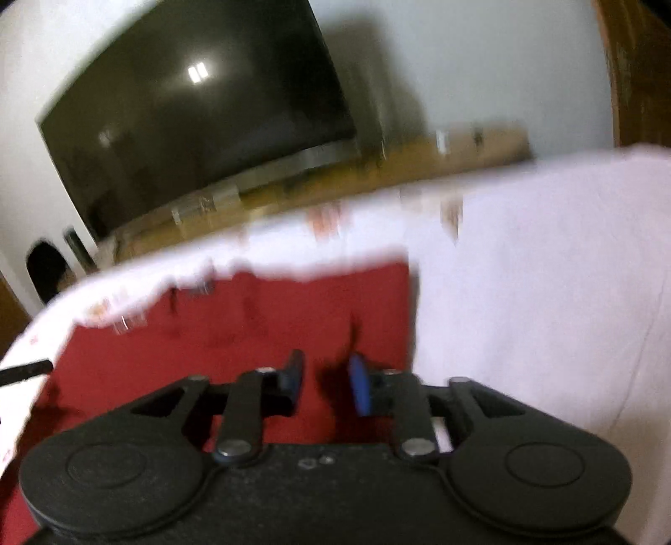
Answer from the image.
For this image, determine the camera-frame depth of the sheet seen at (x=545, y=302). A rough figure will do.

19 cm.

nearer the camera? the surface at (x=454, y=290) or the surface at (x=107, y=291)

The surface at (x=454, y=290).

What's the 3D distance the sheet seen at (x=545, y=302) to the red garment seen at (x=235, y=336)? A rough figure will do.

23 cm.

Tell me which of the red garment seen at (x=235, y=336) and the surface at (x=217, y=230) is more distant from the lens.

The surface at (x=217, y=230).

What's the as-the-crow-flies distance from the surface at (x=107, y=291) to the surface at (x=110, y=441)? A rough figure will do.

56 cm.

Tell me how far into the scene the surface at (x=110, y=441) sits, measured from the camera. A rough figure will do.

5 cm.

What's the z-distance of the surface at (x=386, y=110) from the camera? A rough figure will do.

81 cm.

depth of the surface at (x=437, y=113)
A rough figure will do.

89 cm.

